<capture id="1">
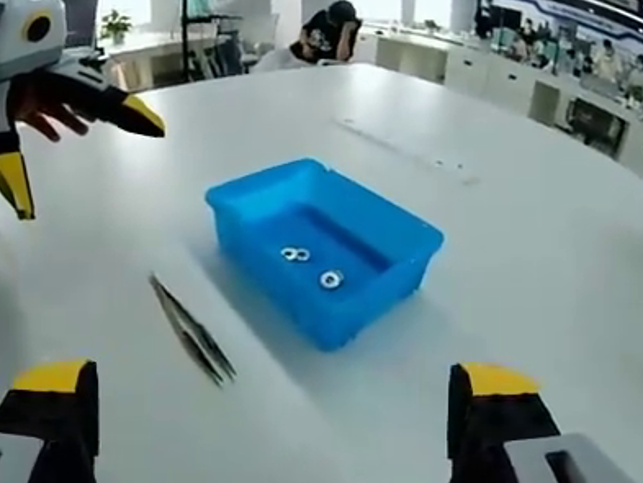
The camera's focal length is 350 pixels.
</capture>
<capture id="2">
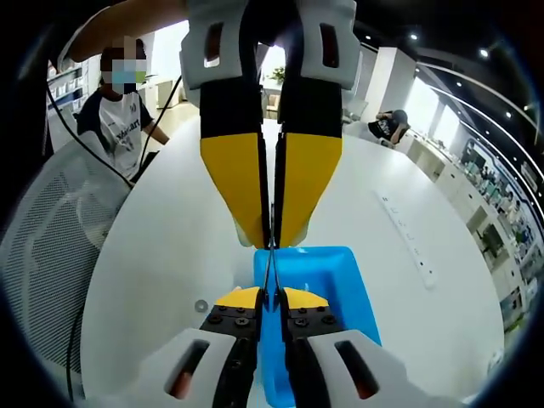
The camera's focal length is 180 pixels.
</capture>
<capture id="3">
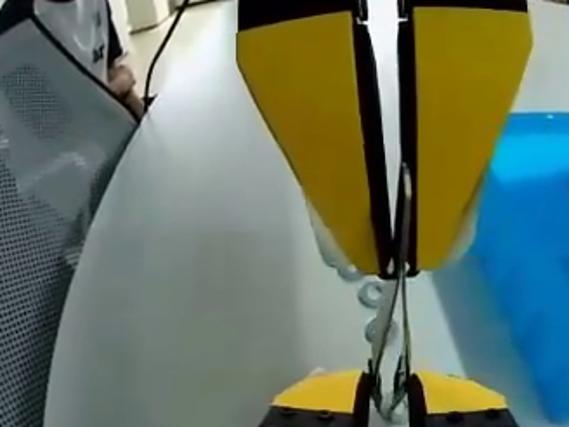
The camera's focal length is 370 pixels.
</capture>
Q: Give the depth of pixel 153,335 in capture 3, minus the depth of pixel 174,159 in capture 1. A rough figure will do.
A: -270 mm
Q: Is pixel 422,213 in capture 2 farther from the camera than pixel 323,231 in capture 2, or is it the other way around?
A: pixel 422,213 in capture 2
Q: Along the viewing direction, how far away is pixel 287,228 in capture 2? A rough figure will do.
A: 71 mm
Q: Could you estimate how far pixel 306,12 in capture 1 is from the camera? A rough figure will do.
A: 3589 mm
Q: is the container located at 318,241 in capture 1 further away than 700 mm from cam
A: no
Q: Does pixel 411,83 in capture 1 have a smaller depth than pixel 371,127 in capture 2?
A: yes
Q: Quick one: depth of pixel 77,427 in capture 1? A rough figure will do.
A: 61 mm
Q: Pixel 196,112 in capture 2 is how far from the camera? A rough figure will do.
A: 2966 mm
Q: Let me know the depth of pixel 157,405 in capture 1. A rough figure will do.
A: 182 mm
